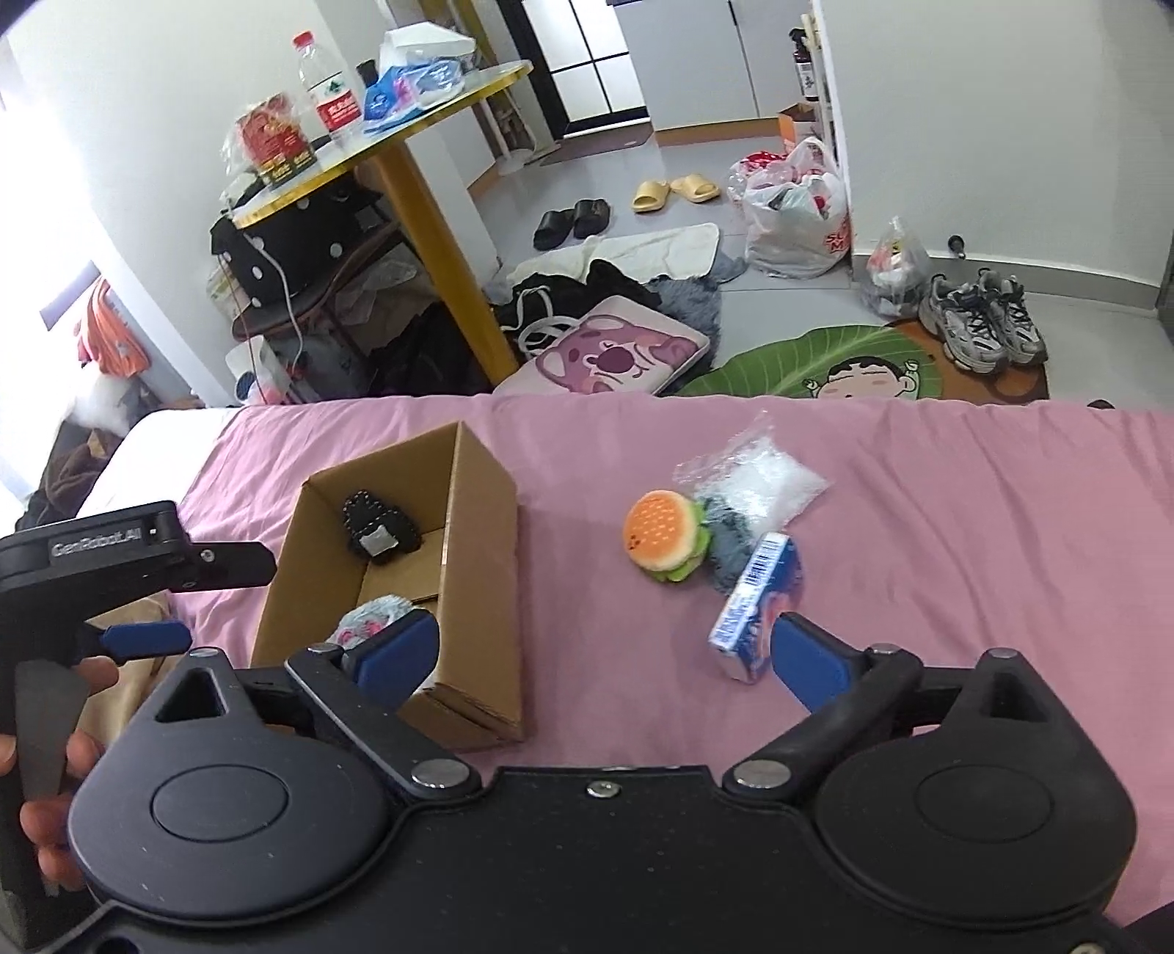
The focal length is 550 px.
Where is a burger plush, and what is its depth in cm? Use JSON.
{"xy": [664, 539], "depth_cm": 31.6}
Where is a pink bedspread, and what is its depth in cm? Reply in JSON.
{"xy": [954, 557], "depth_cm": 27.6}
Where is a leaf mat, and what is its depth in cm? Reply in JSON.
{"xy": [807, 360], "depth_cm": 103.7}
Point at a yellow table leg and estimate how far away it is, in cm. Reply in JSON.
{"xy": [447, 249], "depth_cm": 90.5}
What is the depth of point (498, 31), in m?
2.10
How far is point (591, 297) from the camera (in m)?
1.23
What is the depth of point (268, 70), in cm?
95.6
